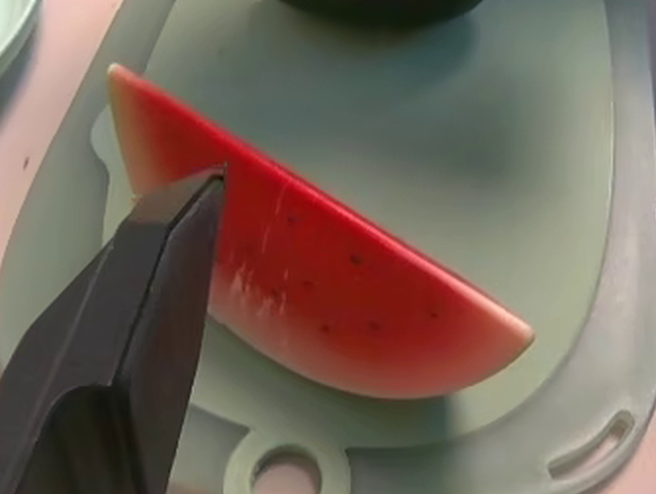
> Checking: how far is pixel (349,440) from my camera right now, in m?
0.202 meters
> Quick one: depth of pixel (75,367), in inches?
3.3 inches
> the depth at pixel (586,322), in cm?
21.5 centimeters
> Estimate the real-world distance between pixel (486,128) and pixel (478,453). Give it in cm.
11.0 centimeters
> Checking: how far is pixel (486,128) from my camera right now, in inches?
10.1 inches
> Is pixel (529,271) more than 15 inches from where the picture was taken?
no
